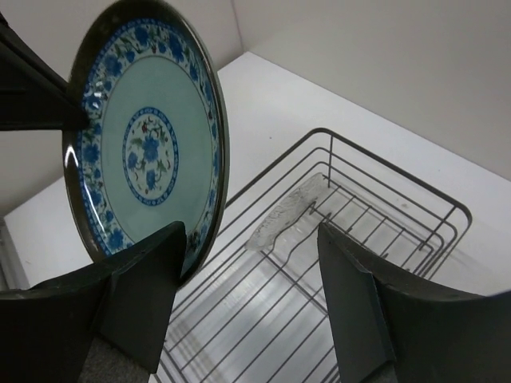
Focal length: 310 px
Is the pointing axis of your fingers within 4.2cm of the teal patterned plate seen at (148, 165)? no
how much further forward from the jaw tips to the teal patterned plate
I need it in centimeters. about 4.0cm
What's the lateral misalignment of the rack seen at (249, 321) relative to the jaws in centimeters? 1.3cm left
